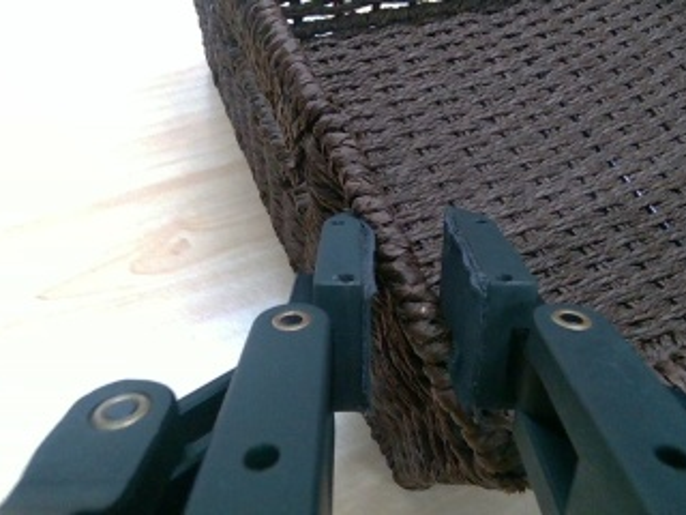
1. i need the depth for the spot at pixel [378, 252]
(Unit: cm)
10.4cm.
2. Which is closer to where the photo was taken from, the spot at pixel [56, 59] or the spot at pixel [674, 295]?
The spot at pixel [674, 295].
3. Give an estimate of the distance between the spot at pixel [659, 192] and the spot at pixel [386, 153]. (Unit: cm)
13.0cm.
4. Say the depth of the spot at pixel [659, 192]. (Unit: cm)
20.8cm.
